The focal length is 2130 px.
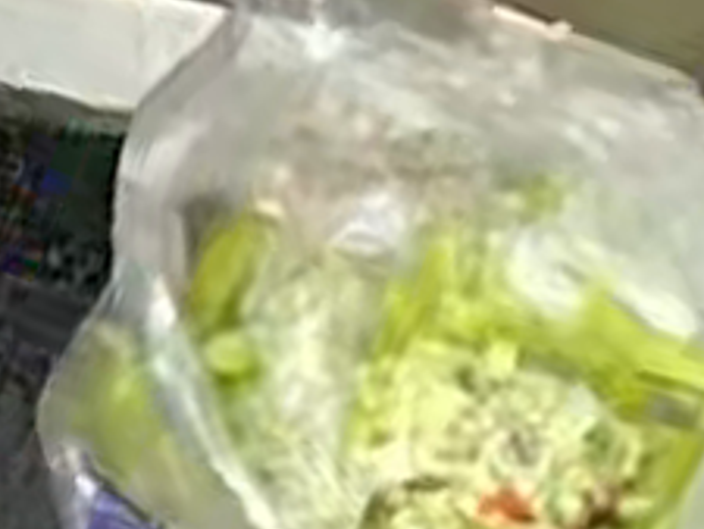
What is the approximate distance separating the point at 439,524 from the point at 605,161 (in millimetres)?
123

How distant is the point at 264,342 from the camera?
544 mm

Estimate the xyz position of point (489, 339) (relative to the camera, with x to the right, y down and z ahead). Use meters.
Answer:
(0.034, 0.019, 0.532)

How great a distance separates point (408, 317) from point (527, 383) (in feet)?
0.116

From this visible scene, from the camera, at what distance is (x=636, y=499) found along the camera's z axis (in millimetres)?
536

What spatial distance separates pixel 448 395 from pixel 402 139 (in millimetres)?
115

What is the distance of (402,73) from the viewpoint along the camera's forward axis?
601 millimetres

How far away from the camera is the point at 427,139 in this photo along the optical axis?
615 millimetres

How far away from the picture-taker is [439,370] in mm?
530

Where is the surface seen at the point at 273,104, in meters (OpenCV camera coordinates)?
(-0.022, -0.045, 0.609)

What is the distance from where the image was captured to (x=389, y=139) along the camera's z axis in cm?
61.9

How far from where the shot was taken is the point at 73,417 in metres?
0.537

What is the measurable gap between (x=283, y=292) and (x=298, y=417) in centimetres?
4.4

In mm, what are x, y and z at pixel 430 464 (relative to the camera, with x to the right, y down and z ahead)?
(19, 49, 518)

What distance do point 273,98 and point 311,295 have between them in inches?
3.39

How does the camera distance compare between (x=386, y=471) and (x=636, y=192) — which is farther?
(x=636, y=192)

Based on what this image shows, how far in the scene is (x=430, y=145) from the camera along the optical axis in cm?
61.7

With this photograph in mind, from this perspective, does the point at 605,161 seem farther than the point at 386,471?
Yes

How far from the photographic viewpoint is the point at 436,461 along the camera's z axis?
0.518 metres

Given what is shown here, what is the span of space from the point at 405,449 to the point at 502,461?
0.025 m
